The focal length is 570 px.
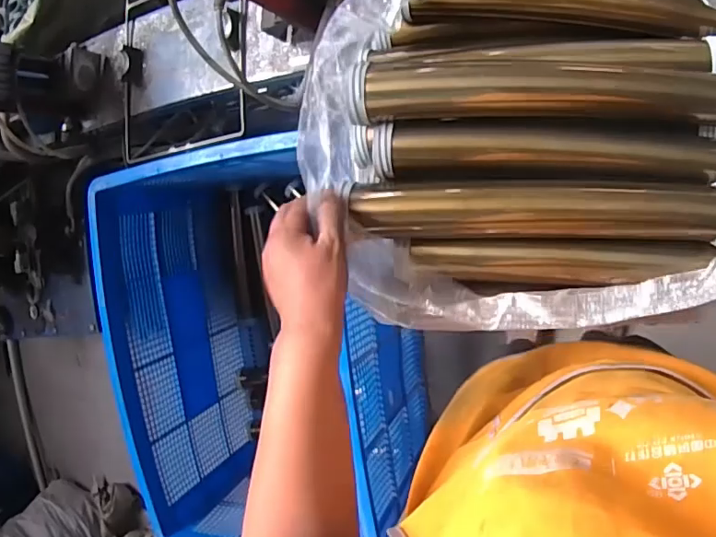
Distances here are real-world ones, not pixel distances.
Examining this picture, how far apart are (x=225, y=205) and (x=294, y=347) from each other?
110.8cm

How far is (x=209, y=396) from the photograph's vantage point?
4.721 feet

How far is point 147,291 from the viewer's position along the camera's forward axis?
1.24 metres

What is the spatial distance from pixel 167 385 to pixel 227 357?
10.30 inches

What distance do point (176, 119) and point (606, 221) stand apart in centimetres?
106.3

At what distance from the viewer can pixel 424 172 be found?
0.57 m

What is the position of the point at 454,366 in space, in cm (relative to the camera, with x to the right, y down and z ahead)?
(23.3, 23.7, 134.0)

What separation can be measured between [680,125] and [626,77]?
2.80 inches

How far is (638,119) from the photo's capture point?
48.1cm

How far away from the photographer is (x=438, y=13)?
1.990 ft

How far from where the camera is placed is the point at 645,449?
0.850 feet

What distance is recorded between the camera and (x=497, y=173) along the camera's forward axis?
1.747 ft

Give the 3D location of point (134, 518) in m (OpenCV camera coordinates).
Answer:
(-0.956, 0.911, 1.970)

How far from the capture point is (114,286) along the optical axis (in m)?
1.14

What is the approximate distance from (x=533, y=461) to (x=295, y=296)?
252 mm

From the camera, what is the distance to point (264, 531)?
0.38 meters

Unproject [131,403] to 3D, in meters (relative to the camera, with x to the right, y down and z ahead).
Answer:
(-0.512, 0.266, 1.145)
